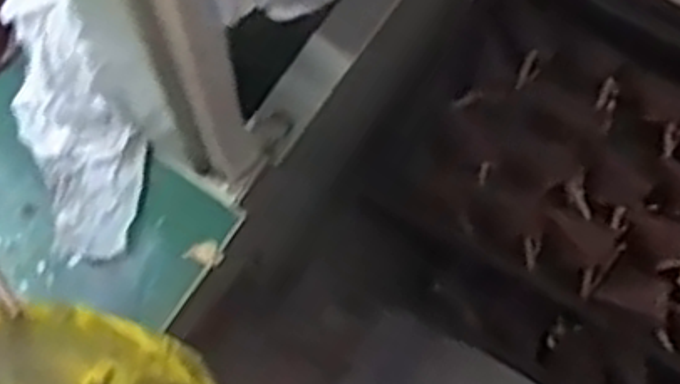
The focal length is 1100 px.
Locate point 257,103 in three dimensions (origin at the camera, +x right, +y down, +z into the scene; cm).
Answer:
(-5.9, -6.3, 78.0)

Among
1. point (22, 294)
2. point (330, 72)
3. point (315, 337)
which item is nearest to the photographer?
point (22, 294)

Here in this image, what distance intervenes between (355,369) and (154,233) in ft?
2.150

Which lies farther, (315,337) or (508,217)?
(315,337)

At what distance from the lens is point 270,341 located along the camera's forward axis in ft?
4.353

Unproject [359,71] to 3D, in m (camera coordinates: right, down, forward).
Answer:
(0.018, -0.115, 1.046)

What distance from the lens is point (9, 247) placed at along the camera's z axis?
0.687m

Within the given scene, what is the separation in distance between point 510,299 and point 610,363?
0.115m

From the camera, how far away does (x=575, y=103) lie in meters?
1.128

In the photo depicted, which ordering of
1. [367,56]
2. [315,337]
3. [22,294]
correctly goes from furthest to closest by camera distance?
[315,337]
[367,56]
[22,294]

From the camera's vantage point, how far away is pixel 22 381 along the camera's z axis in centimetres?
67.2

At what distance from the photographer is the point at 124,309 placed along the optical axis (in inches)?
27.14

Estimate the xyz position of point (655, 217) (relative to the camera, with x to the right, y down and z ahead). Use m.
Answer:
(0.315, 0.024, 1.118)

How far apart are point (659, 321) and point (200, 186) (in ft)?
1.819

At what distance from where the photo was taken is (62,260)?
686 mm

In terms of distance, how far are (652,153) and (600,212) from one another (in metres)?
0.089

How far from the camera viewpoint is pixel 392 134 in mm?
1094

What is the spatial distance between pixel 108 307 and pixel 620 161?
0.622 m

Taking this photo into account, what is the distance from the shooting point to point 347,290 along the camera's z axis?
4.350 ft

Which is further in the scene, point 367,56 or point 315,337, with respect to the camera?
point 315,337

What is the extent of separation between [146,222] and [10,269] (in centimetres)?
9.0

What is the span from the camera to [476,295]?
3.774ft
